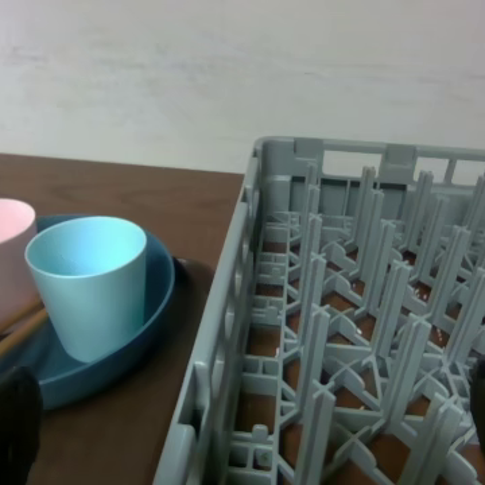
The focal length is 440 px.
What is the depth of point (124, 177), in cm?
59.6
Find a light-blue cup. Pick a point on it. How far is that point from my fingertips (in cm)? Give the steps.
Where the fingertips would meet: at (245, 401), depth ≈ 9.5 cm
Light-blue cup: at (86, 253), depth ≈ 31.4 cm
Ahead = object depth - fingertip depth = 31.4 - 9.5 = 21.9 cm
Right of the fingertips ≈ -11.5 cm
Down from the fingertips ≈ -2.5 cm
Total distance = √(ahead² + right² + down²) = √(21.9² + (-11.5)² + (-2.5)²) = 24.9 cm
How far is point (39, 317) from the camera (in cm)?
29.8
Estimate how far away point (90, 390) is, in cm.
27.1
